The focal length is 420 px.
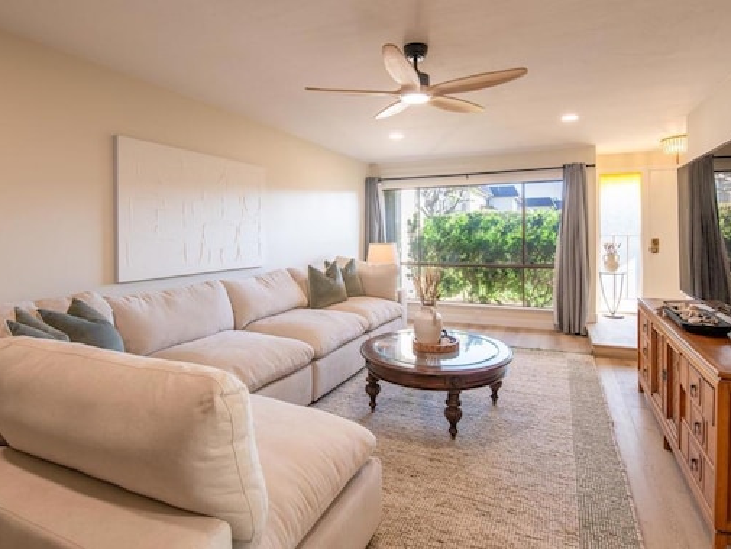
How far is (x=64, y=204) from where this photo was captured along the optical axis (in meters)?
2.67

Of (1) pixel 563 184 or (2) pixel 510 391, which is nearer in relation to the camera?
(2) pixel 510 391

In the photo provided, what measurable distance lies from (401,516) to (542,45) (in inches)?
103

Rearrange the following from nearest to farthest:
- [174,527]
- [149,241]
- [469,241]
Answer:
1. [174,527]
2. [149,241]
3. [469,241]

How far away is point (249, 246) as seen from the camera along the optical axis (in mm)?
4088

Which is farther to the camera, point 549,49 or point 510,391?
point 510,391

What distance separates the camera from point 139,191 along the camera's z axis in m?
3.07

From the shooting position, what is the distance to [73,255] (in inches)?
108

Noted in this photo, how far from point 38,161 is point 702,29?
378 cm

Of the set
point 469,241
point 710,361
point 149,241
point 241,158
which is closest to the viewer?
point 710,361

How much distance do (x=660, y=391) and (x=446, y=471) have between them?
4.82ft

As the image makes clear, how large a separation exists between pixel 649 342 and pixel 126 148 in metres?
3.85

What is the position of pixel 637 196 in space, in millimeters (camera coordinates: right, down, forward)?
(3691, -1058, 5452)

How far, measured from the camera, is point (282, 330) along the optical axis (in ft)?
10.8

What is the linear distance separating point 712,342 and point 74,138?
3.74m

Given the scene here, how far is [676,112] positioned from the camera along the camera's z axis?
11.7ft

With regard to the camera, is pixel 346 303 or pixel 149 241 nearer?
pixel 149 241

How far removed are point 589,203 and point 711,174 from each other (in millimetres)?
2985

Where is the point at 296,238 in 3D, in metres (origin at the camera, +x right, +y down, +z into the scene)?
(-0.78, -0.41, 4.80)

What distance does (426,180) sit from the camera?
5959mm

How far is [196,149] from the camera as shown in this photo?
3522 mm

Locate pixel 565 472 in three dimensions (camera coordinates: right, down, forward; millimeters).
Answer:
(1061, 1051, 2154)

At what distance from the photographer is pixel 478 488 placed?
6.73 ft
